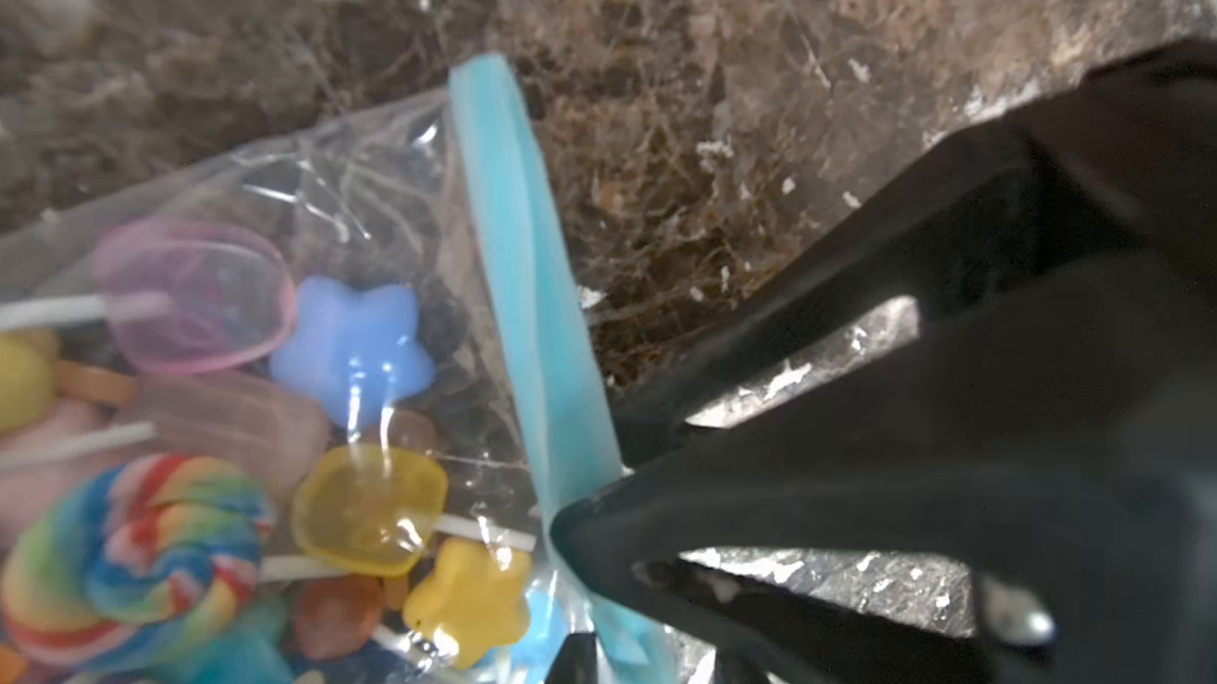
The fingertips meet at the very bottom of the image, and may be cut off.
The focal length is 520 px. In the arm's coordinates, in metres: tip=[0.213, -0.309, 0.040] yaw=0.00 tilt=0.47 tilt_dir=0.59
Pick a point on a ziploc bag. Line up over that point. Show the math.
Ziploc bag: pixel (247, 475)
Spot straight below the gripper: (638, 632)
Gap right in the image ≈ -0.060 m
Gap up in the image ≈ 0.039 m
Image right, in the arm's axes = (cos(yaw), sin(yaw)) = (cos(0.00), sin(0.00)) = (1.000, 0.000)
Image up, in the arm's axes = (-sin(yaw), cos(yaw)) = (0.000, 1.000)
Move = gap right * image right + gap up * image up = -0.060 * (1.000, 0.000) + 0.039 * (0.000, 1.000) = (-0.060, 0.039) m
New position = tip + move = (0.213, -0.309) + (-0.060, 0.039) = (0.153, -0.270) m
Length of the move = sqrt((-0.060)^2 + 0.039^2) = 0.072 m
Lined up before the move (within 0.02 m)? 0.072 >= 0.02, so no
